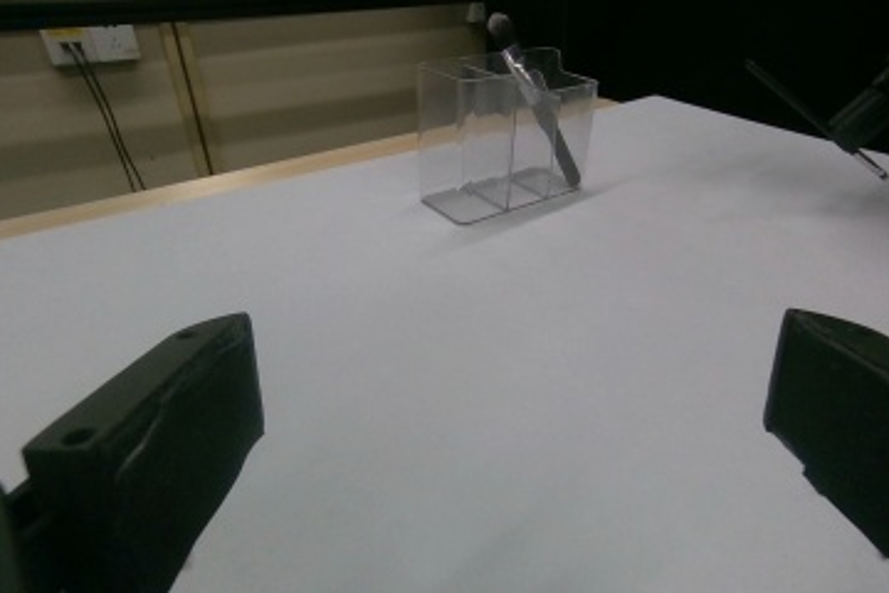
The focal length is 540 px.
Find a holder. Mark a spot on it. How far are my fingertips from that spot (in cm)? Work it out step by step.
Where the fingertips would meet: at (505, 332), depth ≈ 11.4 cm
Holder: at (505, 129), depth ≈ 36.0 cm
Ahead = object depth - fingertip depth = 36.0 - 11.4 = 24.6 cm
Right of the fingertips ≈ 2.0 cm
Down from the fingertips ≈ -12.0 cm
Total distance = sqrt(ahead^2 + right^2 + down^2) = sqrt(24.6^2 + 2.0^2 + (-12.0)^2) = 27.4 cm
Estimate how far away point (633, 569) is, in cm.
17.9
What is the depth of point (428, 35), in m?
1.645
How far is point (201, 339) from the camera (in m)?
0.080
